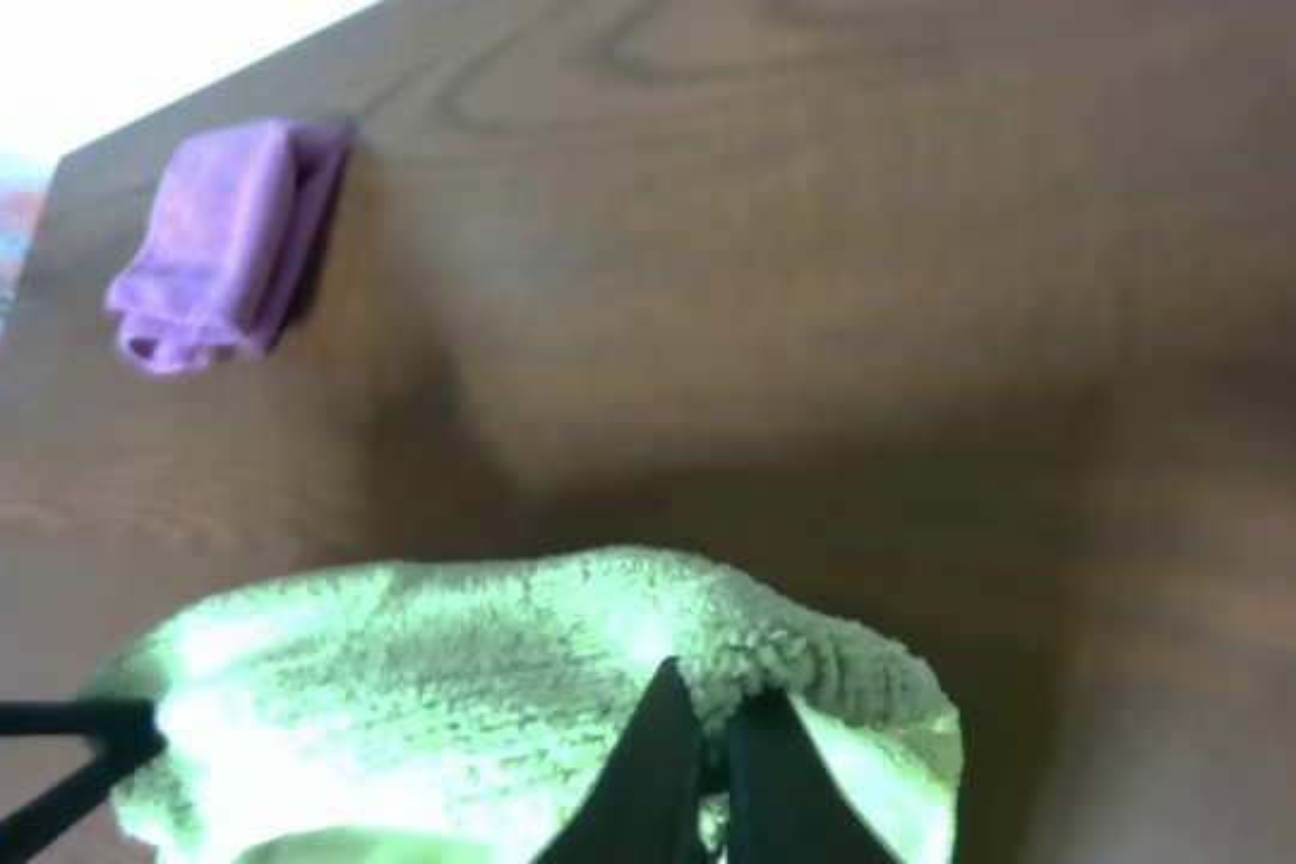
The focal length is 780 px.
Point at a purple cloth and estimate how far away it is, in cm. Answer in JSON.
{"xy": [200, 291], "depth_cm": 43.5}
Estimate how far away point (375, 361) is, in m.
0.398
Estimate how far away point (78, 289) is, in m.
0.649
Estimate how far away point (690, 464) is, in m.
0.280
